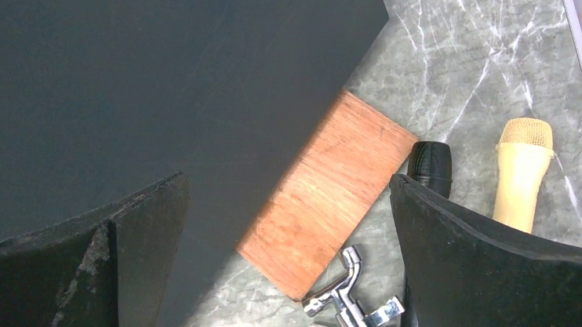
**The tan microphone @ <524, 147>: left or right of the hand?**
Right.

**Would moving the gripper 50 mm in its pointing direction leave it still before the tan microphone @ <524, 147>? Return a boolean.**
True

